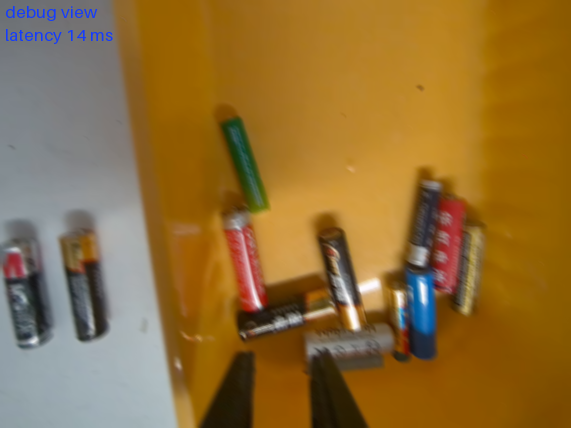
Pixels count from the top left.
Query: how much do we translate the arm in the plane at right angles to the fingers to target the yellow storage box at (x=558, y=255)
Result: Right 12 centimetres / up 1 centimetre
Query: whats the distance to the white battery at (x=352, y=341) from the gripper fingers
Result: About 7 centimetres
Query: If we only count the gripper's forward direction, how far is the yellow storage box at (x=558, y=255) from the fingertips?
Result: About 4 centimetres
